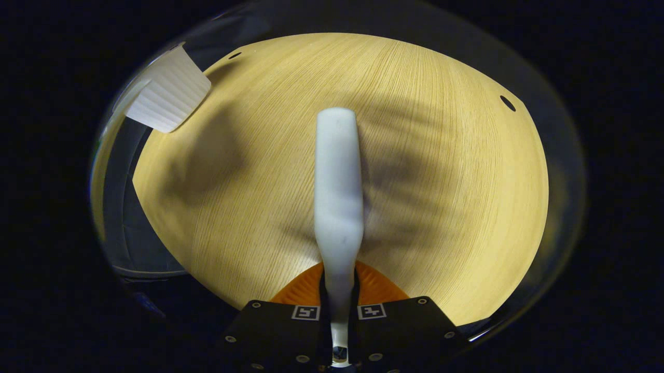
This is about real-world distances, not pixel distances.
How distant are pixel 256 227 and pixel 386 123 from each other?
18.9 centimetres

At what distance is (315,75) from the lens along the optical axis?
0.19 metres

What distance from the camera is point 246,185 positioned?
167 millimetres

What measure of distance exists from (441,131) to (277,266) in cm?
24.8

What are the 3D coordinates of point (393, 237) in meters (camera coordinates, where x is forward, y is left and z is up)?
(0.142, -0.057, -0.049)

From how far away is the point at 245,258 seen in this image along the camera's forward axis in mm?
152

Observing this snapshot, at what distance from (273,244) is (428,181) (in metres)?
0.17

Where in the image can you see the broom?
[338, 181]

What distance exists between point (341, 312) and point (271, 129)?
0.22 m

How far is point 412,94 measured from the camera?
16.5cm

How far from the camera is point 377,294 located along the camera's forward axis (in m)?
0.08

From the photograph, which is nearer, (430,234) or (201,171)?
(430,234)

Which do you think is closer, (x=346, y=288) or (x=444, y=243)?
(x=346, y=288)

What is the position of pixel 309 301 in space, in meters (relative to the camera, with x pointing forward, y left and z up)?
(0.077, 0.014, -0.075)

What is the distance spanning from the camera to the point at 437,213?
14.0 cm

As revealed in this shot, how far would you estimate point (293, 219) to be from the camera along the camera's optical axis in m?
0.15

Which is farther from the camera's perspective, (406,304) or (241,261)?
(241,261)

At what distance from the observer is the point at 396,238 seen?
141 mm
